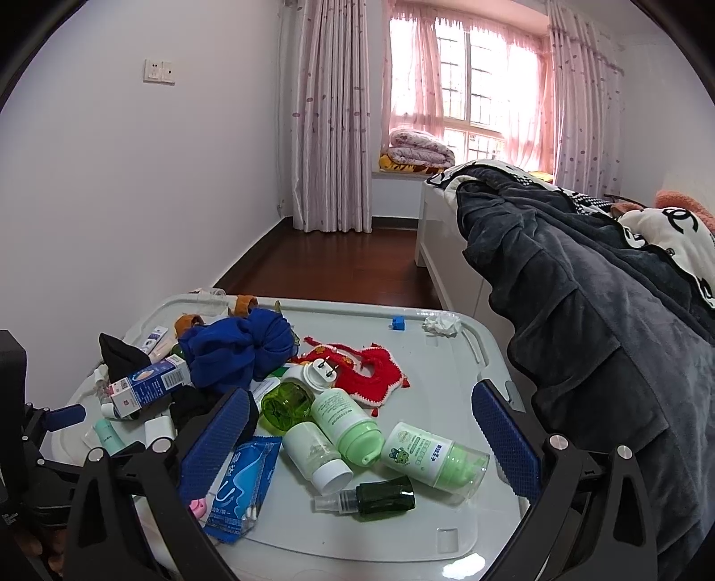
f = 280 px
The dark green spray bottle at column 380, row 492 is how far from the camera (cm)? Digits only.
19.4
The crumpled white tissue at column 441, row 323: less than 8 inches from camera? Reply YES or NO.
NO
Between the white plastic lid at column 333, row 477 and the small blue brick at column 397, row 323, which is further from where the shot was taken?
small blue brick
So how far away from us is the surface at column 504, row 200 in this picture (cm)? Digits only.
63.2
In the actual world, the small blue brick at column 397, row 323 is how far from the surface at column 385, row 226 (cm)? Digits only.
175.6
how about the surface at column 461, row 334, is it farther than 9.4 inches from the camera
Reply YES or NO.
YES
